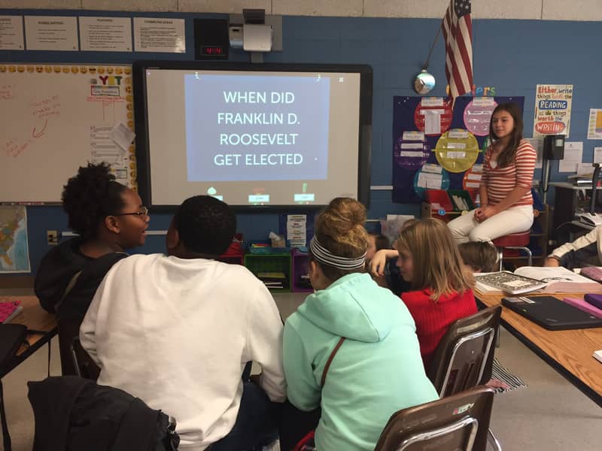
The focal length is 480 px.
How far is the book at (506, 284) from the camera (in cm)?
205.1
